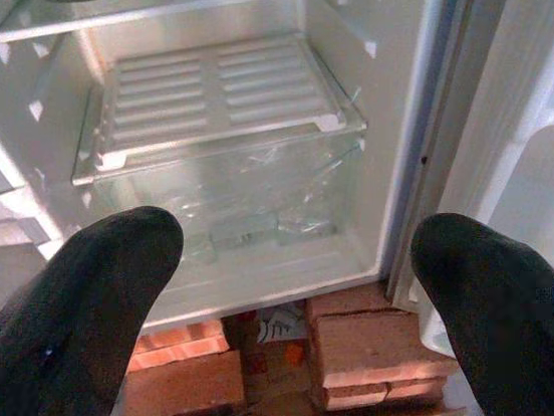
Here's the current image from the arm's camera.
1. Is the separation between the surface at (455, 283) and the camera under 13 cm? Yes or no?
Yes.
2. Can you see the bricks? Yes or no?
Yes.
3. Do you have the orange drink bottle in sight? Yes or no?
No.
